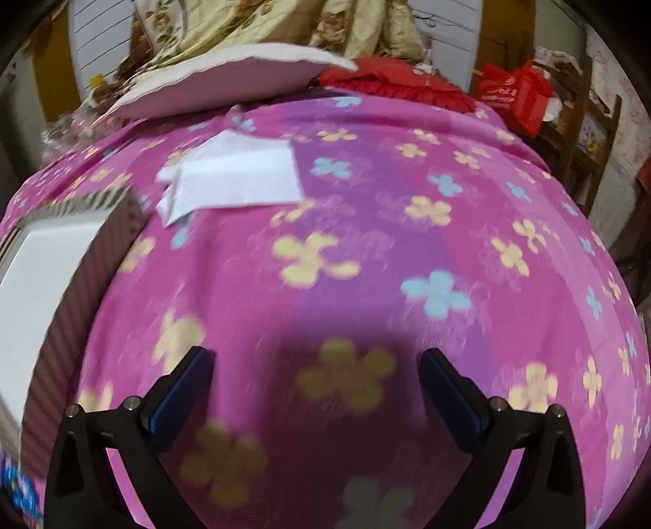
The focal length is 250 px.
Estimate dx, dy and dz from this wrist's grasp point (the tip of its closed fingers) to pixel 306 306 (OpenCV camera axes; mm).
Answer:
(-5, -22, 2)

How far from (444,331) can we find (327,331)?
2.52 inches

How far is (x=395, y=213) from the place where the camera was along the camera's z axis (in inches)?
6.90

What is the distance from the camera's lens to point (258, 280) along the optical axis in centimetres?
14.1

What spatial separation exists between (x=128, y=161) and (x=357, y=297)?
0.40 metres

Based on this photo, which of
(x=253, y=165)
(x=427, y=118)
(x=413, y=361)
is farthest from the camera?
(x=427, y=118)

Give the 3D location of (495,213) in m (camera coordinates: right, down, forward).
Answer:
(0.168, -0.061, 0.181)

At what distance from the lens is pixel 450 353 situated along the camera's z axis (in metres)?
0.11

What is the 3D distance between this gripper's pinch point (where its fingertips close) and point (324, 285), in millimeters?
34

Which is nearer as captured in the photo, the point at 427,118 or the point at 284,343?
the point at 284,343

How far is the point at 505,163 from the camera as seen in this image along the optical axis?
255 millimetres

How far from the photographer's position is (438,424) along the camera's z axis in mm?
92

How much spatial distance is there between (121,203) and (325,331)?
0.17 meters

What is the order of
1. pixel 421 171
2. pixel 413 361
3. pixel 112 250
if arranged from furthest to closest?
pixel 421 171 > pixel 112 250 > pixel 413 361

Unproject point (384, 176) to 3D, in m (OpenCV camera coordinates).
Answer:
(0.064, -0.091, 0.205)

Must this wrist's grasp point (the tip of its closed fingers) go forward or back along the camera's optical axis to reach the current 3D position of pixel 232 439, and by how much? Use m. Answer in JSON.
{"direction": "back", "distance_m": 0.038}

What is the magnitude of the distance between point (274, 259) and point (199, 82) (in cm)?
32.9

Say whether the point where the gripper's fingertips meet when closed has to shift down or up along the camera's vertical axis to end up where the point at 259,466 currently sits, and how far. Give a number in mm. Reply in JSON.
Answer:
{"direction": "down", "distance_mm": 45}

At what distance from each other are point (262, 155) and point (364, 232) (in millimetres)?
114

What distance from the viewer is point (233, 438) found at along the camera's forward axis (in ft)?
0.30

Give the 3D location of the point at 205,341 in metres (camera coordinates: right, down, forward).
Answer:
(-0.057, 0.033, 0.119)

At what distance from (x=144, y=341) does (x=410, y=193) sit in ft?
0.73

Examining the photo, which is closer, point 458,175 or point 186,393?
point 186,393

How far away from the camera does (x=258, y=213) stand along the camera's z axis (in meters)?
0.17

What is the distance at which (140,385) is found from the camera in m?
0.10

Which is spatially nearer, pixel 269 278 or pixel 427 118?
pixel 269 278

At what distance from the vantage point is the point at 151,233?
0.17 meters
